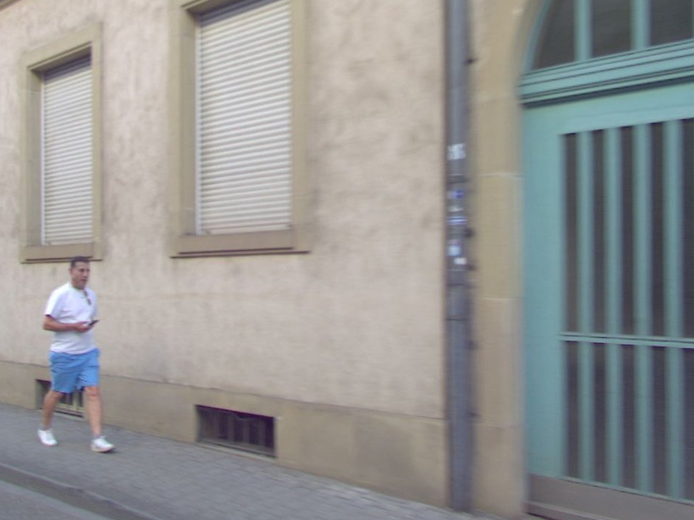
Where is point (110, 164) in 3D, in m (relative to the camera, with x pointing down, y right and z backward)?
(-0.92, -2.35, -7.20)

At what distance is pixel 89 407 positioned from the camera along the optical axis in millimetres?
6459

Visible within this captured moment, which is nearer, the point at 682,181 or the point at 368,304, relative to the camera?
the point at 682,181

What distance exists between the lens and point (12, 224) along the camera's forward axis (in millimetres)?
8463

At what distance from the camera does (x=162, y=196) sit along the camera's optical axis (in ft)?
22.0

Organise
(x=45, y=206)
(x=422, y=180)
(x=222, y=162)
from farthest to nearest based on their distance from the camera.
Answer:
(x=45, y=206), (x=222, y=162), (x=422, y=180)

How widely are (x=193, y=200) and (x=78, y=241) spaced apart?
2.01m

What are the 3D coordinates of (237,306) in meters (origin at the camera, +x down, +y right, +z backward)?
(0.38, -0.91, -6.09)

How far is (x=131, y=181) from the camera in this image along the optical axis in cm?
700

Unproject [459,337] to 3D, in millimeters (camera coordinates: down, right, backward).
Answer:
(489, 721, -4856)

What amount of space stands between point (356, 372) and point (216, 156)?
7.94 ft

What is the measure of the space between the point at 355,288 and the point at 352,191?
69 cm

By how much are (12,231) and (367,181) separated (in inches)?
203

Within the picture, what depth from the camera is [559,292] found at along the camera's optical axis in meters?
4.79

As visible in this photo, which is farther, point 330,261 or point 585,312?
point 330,261

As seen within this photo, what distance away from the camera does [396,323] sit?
511 cm

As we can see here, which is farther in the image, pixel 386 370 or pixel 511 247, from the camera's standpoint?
pixel 386 370

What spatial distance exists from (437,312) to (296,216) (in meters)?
1.58

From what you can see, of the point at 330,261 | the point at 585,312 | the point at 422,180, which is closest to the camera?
the point at 585,312

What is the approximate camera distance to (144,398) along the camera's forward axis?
22.4 feet

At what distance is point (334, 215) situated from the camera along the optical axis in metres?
5.49

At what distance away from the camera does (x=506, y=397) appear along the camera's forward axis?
471cm

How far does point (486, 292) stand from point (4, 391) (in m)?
6.31
